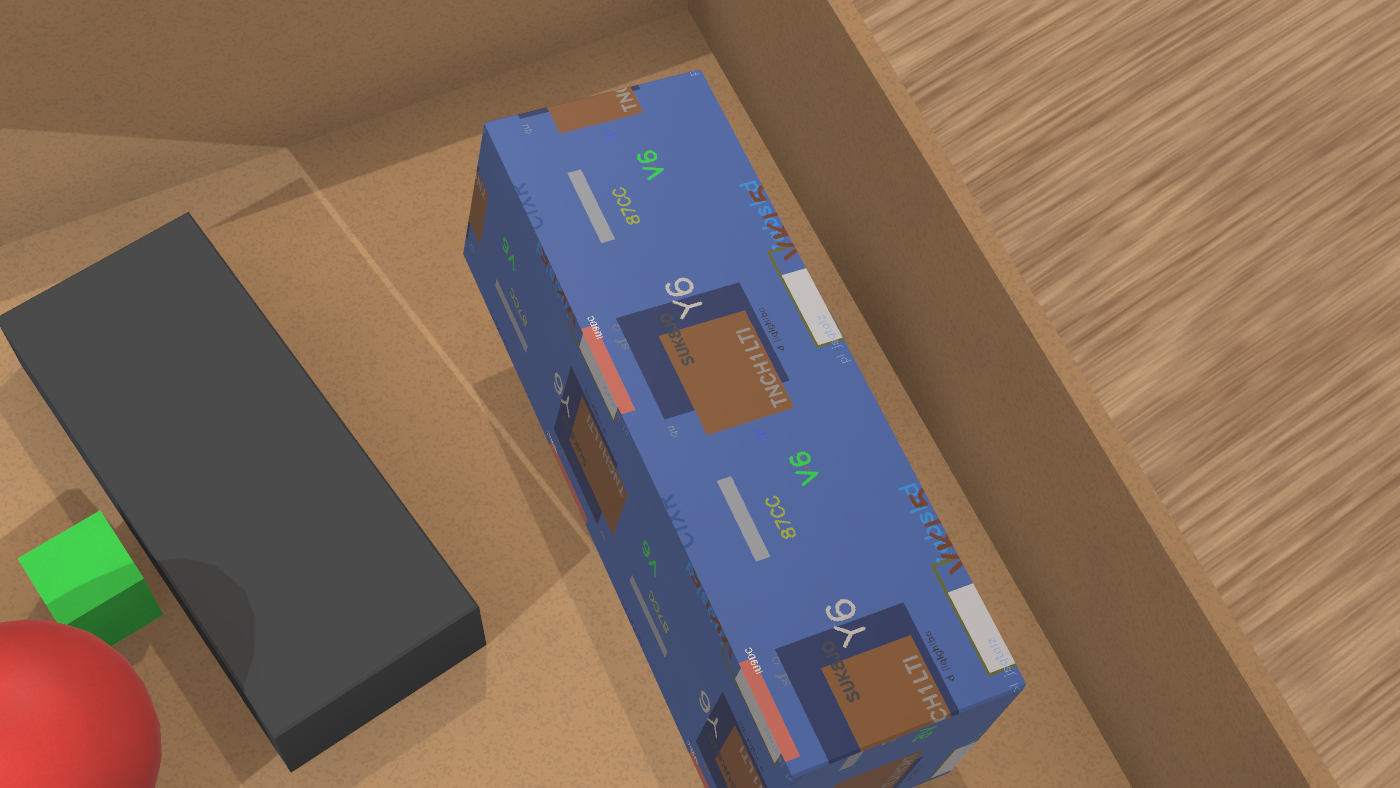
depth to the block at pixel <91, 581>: 63 cm.
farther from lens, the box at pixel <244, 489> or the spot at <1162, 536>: The box at pixel <244, 489>.
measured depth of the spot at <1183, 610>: 55 cm.
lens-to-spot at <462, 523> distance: 67 cm.
